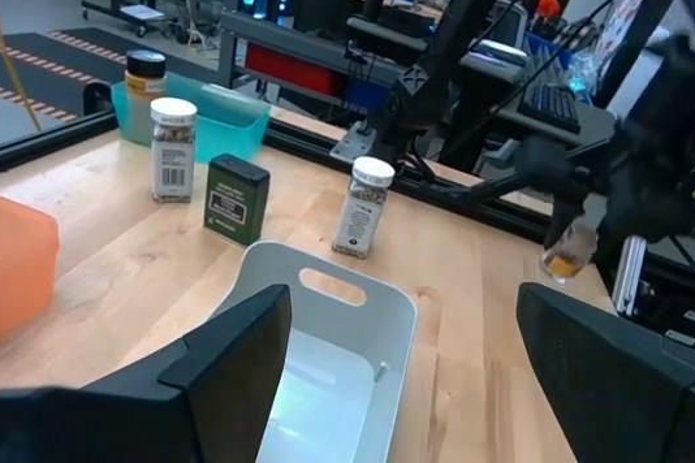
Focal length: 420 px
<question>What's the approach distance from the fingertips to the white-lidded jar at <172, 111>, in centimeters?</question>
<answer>About 34.4 centimeters.</answer>
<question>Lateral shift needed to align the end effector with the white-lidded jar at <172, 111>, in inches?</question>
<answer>Left by 7.9 inches.</answer>
